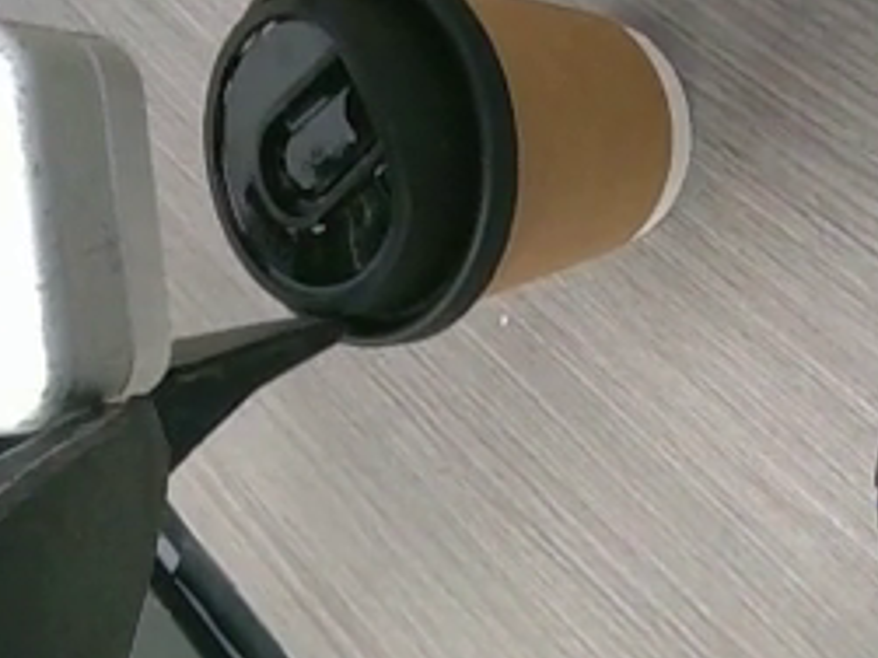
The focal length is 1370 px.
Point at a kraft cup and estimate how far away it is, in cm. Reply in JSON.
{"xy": [435, 145], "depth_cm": 27.9}
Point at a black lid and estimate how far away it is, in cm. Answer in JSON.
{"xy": [341, 110], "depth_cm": 28.5}
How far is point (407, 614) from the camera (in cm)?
45.2
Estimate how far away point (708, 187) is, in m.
0.357
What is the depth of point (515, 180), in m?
0.287
